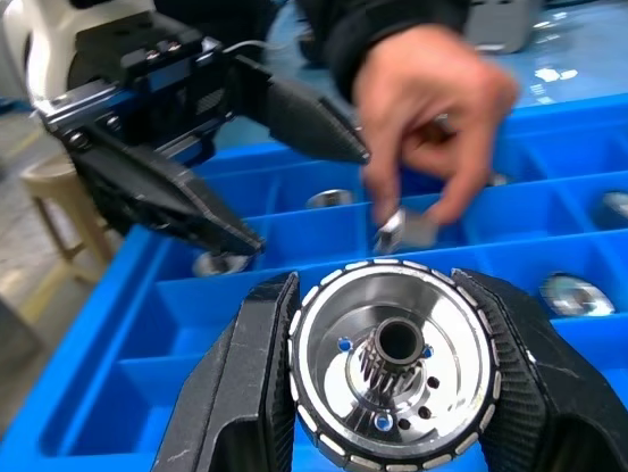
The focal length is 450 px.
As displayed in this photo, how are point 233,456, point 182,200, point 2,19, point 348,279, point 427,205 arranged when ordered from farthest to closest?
point 427,205, point 2,19, point 182,200, point 348,279, point 233,456

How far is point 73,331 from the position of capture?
18.3 centimetres

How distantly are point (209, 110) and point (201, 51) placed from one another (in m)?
0.026

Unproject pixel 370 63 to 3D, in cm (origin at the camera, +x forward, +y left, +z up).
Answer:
(24.3, -3.1, 9.4)

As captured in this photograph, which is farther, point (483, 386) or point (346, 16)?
point (346, 16)

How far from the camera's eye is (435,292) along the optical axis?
0.262ft

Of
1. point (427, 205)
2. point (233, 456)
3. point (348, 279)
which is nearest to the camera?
point (233, 456)

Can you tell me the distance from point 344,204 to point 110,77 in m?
0.152

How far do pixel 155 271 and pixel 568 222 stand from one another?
0.698 ft

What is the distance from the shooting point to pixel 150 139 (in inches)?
6.91

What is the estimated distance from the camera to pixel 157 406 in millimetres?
190

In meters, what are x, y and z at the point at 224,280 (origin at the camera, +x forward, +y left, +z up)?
(0.220, 0.044, -0.022)

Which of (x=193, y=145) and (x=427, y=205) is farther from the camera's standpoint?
(x=427, y=205)

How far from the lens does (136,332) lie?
0.201 metres

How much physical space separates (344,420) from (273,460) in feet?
0.044

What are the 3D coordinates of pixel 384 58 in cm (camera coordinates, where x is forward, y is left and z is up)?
(23.4, -3.7, 9.3)

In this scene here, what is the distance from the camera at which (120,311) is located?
0.654 ft

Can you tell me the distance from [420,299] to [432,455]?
27mm

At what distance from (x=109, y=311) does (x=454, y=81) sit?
0.191 meters

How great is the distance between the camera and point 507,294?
0.081 metres

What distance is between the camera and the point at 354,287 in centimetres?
8.2

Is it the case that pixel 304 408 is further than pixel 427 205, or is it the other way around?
pixel 427 205

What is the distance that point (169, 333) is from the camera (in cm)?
22.5
